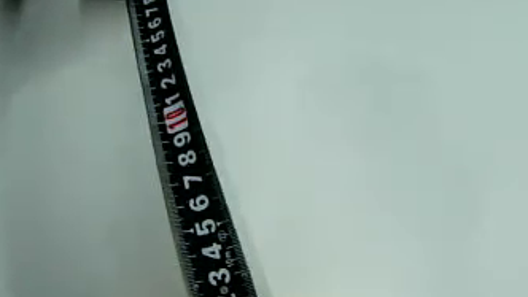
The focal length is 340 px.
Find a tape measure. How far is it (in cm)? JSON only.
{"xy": [223, 291], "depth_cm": 10.9}
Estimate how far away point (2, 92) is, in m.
0.162
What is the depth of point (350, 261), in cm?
13.6
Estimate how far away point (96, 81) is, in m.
0.163
